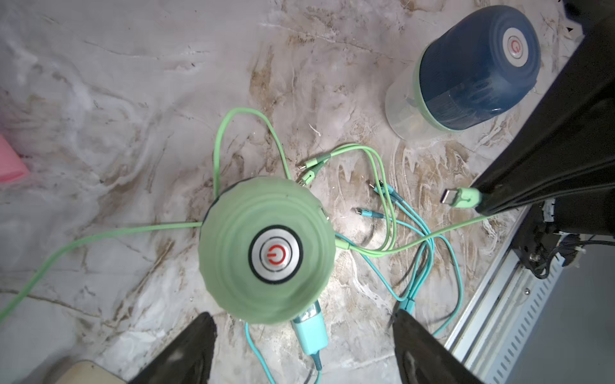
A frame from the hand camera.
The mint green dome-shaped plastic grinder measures 7.4 cm across.
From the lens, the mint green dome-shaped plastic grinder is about 11.0 cm away.
